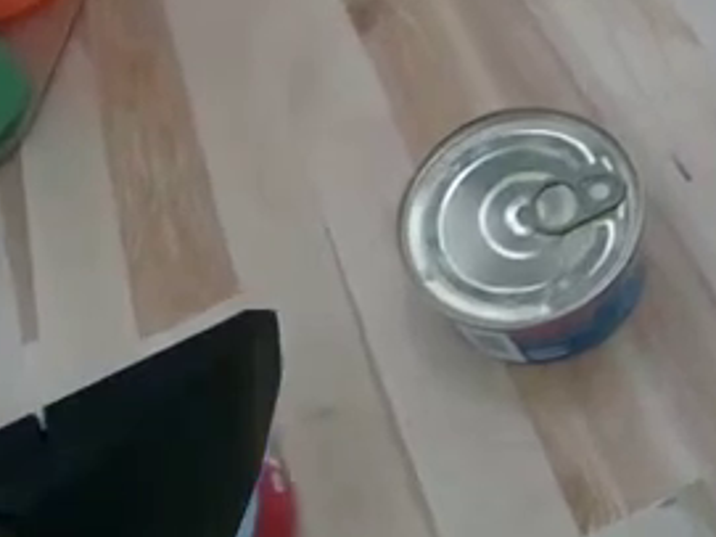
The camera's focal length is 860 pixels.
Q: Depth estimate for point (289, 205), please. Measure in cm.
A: 38cm.
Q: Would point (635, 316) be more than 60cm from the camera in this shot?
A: No.
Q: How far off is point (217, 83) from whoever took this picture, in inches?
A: 17in.
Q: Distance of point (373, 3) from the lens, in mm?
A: 420mm.
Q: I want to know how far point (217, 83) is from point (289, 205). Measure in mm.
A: 89mm.
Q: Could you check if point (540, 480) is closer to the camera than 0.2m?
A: No.
